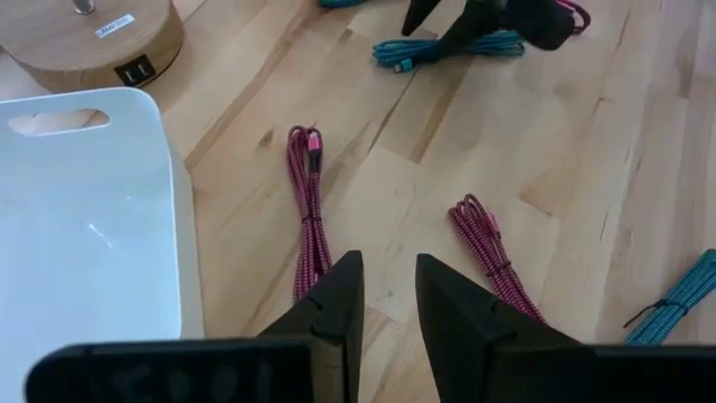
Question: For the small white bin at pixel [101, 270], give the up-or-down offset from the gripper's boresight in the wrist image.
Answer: 7.7cm down.

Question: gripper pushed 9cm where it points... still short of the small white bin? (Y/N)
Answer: Y

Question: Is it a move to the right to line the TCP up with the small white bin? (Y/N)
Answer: N

